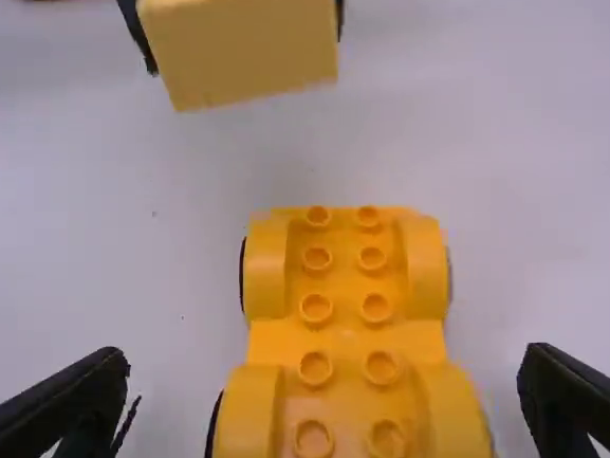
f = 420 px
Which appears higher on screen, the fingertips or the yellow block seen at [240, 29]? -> the yellow block seen at [240, 29]
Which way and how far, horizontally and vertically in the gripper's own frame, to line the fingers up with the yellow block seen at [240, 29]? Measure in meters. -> left by 0.015, up by 0.071
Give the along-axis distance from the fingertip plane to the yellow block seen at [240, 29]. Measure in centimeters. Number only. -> 0.7
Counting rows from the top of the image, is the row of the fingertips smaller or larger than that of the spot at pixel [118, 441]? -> smaller
